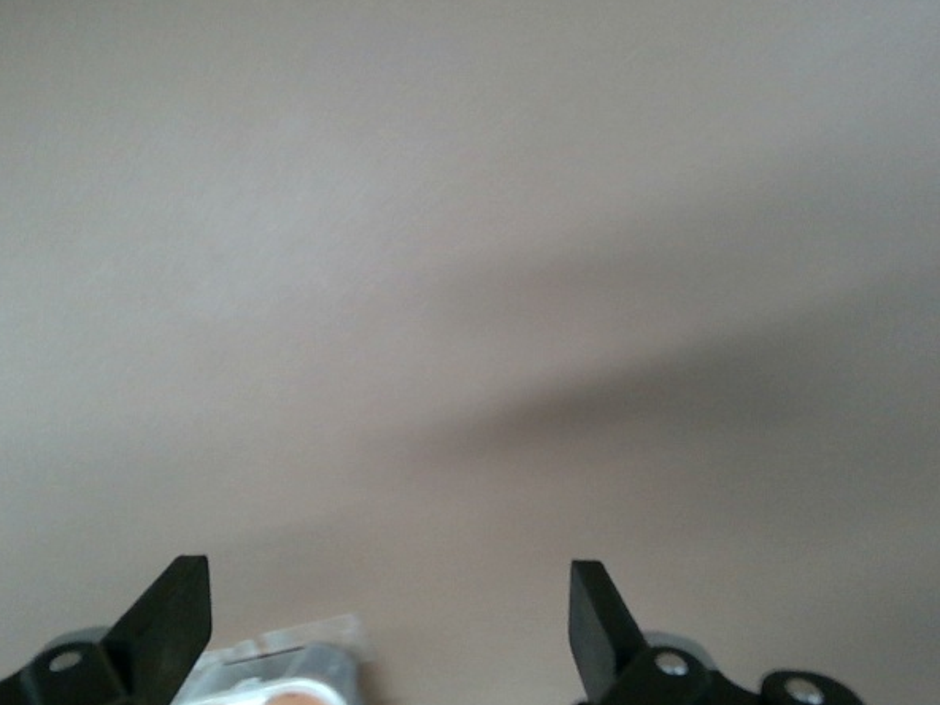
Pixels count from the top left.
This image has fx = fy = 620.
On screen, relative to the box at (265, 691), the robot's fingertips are higher.
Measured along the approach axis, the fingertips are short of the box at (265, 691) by 13.8cm.
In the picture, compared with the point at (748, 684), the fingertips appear higher.
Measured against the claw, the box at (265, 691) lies left.
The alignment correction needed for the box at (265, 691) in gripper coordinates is 7.6cm left and 13.4cm down.
